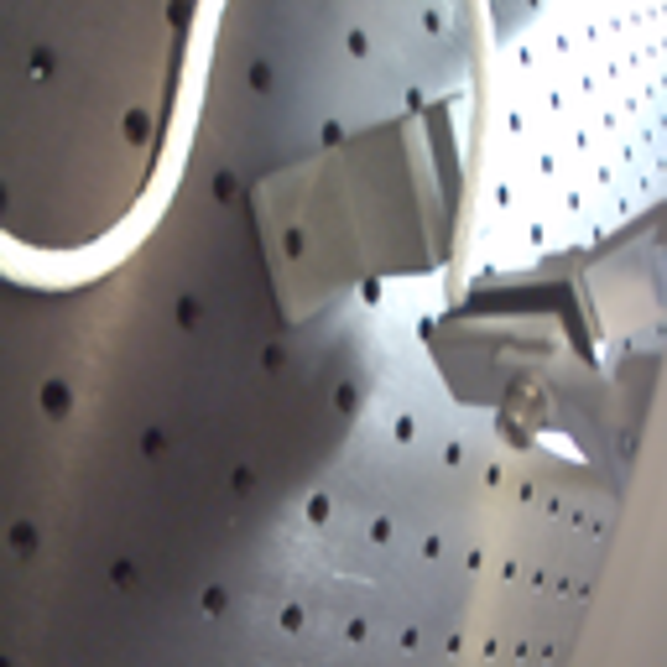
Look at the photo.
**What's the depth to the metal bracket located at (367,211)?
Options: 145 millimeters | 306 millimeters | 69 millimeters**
145 millimeters

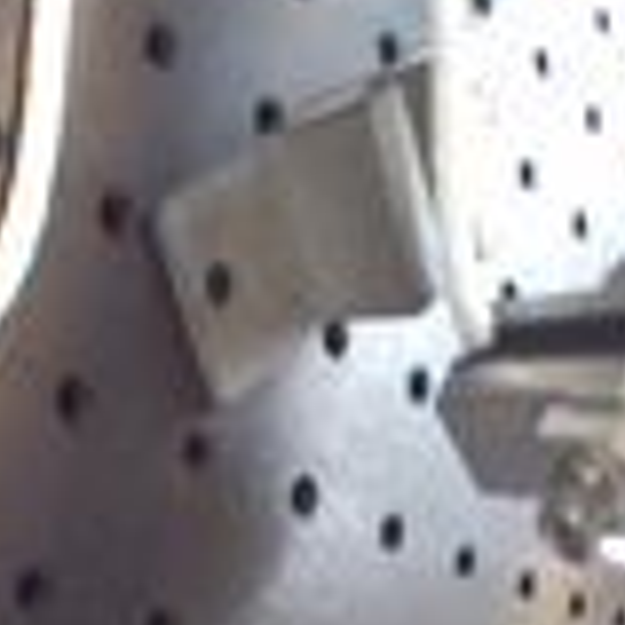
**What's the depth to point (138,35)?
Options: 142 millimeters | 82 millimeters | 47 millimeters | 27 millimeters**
142 millimeters

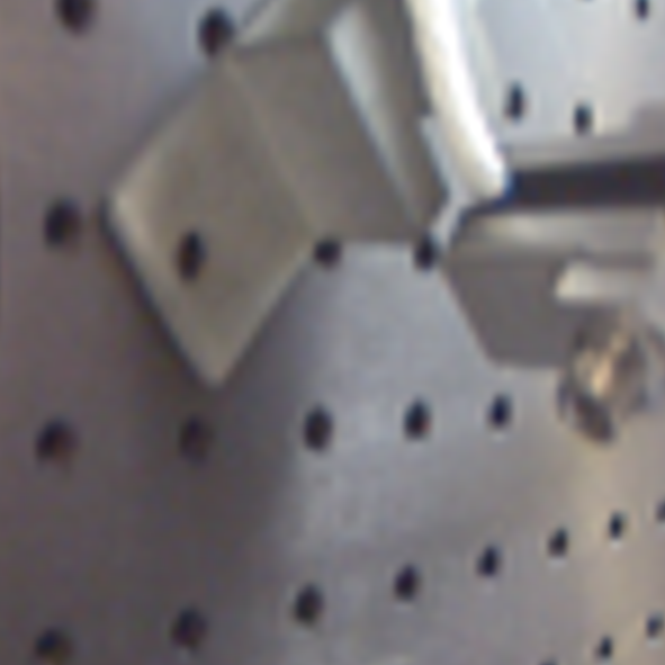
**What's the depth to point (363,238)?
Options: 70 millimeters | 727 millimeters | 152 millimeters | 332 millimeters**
152 millimeters

